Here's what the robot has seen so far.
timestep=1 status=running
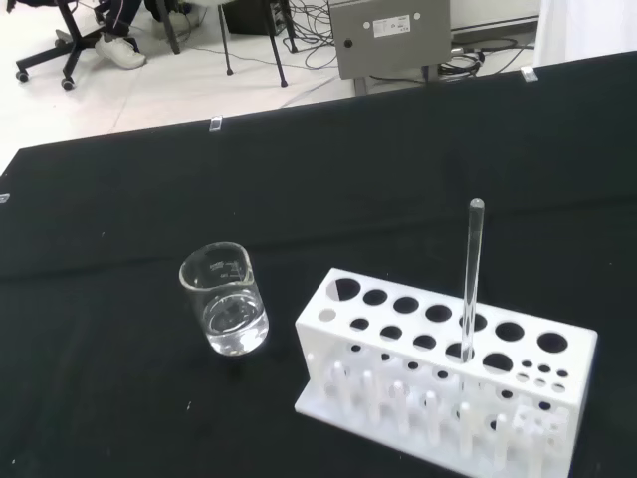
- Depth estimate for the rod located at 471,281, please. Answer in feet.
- 1.3 feet
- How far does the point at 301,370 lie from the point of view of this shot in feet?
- 1.9 feet
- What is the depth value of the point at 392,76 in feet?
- 8.6 feet
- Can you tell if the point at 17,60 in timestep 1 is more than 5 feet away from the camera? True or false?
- true
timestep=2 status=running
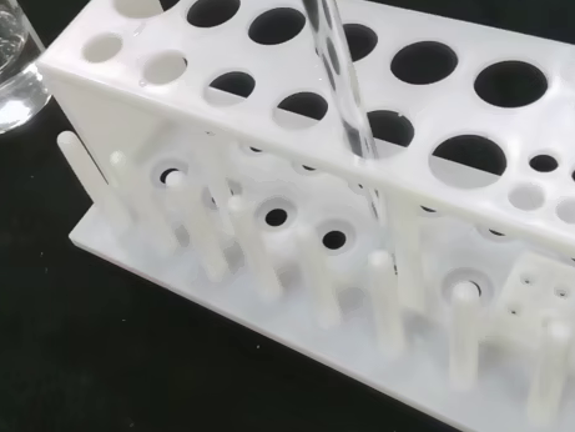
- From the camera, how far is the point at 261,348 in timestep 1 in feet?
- 2.0 feet
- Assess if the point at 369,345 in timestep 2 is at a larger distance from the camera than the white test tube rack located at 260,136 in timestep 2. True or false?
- true
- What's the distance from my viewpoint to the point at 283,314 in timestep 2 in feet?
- 1.0 feet
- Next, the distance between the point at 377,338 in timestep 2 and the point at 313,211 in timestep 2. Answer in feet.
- 0.2 feet
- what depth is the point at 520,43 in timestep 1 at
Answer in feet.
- 8.9 feet
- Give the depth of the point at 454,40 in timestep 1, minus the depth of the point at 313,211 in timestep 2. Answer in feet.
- 7.8 feet
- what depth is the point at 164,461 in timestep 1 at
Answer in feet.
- 1.8 feet
